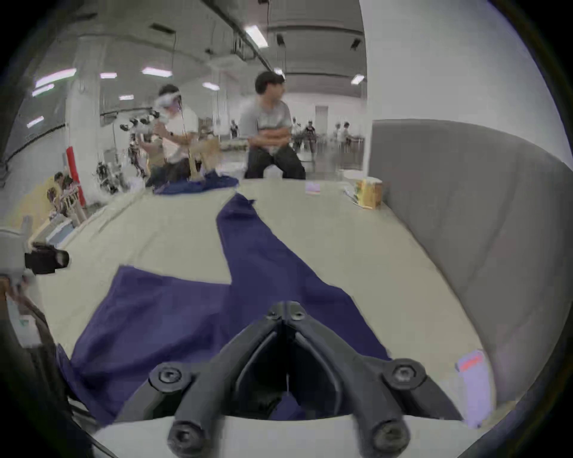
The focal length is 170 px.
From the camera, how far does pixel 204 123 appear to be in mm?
7229

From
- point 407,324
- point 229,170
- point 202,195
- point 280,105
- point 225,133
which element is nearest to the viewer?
point 407,324

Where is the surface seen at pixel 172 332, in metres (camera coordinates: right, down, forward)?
(-0.196, 0.178, 0.214)

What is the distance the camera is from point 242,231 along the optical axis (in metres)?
0.490

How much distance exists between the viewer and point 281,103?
3.968 ft

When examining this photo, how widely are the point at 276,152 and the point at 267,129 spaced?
0.215m

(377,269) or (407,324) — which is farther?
(377,269)

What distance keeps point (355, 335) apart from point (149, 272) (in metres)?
0.480

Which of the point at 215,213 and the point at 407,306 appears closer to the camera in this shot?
the point at 407,306

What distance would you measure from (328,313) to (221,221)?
438 millimetres

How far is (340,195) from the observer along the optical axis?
80.3cm

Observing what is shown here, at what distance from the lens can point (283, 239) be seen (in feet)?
1.544

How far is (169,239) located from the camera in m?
0.459

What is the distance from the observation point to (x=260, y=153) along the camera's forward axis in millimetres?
1293

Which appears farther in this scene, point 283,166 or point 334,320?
point 283,166

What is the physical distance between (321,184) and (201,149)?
1084mm

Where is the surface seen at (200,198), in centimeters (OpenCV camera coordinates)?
(-41.5, -15.0, 75.1)

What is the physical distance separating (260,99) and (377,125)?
3.146 ft

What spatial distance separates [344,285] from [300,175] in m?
1.020

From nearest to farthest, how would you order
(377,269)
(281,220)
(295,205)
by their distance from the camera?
(377,269) → (281,220) → (295,205)

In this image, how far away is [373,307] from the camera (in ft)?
0.920

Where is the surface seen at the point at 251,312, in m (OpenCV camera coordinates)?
(-0.060, 0.144, 0.266)

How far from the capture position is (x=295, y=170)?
1205mm
